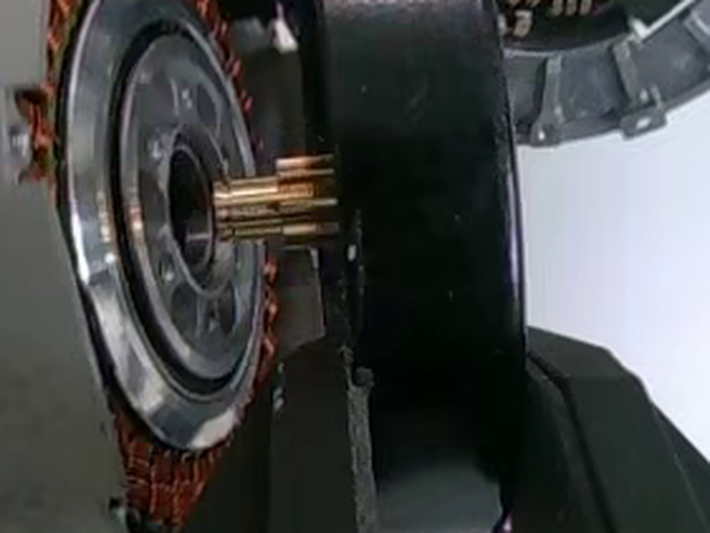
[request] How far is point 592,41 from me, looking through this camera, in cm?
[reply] 15.5 centimeters.
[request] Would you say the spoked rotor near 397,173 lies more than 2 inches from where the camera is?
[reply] Yep.
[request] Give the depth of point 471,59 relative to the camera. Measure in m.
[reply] 0.087 meters.
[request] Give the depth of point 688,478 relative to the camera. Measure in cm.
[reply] 7.5 centimeters.
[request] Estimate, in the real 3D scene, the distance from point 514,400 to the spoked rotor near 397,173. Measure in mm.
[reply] 23 millimeters.
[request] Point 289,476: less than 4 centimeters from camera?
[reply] Nope.
